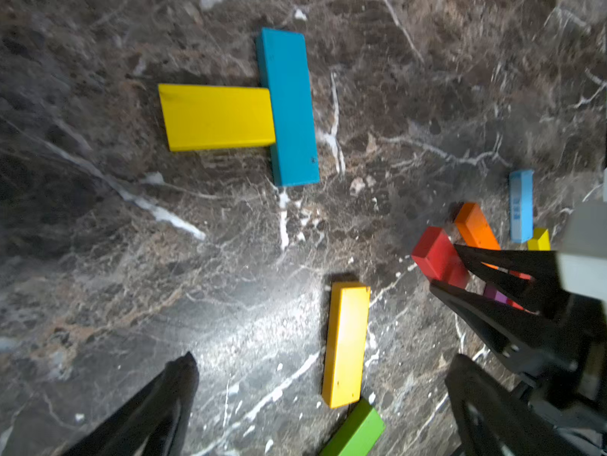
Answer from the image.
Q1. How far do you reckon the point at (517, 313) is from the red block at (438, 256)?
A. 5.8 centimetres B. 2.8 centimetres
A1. A

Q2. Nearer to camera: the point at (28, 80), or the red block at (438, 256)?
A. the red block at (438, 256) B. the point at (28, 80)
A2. B

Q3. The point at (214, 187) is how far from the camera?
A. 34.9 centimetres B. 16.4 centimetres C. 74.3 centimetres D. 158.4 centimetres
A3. B

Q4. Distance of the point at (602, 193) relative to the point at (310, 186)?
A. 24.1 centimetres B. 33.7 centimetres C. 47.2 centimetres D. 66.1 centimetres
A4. D

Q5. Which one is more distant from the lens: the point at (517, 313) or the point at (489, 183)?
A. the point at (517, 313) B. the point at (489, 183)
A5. B

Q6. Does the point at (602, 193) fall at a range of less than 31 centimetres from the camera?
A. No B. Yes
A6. A

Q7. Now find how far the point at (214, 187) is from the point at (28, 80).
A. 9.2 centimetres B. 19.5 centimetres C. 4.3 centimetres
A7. A

